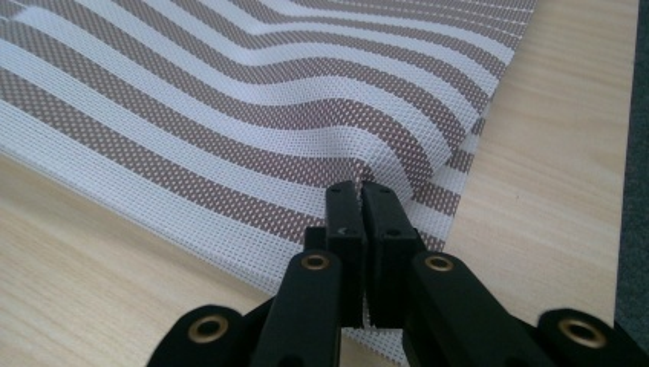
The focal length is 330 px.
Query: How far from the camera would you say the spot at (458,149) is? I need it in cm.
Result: 14.8
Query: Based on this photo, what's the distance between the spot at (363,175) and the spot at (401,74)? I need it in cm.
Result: 6.1
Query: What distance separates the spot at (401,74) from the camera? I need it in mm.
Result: 148
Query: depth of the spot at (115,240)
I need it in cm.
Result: 13.2
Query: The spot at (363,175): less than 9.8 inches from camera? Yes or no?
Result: Yes
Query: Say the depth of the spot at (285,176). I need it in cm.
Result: 13.3
